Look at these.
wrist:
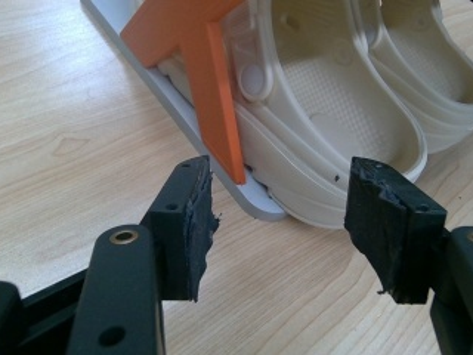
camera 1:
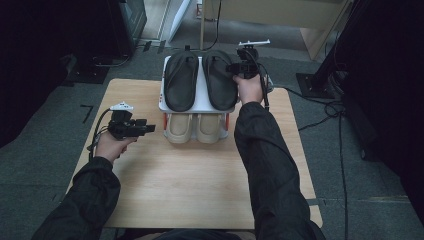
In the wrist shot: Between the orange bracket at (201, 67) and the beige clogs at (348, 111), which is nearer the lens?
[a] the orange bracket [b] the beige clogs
a
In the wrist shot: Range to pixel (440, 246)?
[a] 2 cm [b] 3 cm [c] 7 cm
c
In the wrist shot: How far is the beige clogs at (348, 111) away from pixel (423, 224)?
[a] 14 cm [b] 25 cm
a
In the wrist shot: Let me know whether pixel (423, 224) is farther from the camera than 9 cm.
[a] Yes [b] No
b
